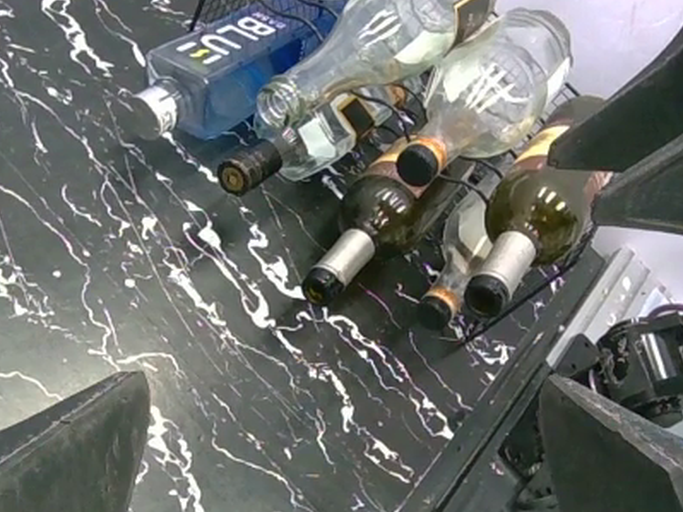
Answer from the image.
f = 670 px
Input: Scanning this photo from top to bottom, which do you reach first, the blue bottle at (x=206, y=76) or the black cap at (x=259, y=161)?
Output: the blue bottle
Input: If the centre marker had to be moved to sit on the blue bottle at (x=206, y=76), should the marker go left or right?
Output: left
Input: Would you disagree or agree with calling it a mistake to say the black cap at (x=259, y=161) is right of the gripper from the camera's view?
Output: agree
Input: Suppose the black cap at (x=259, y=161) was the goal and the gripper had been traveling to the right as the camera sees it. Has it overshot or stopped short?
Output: overshot
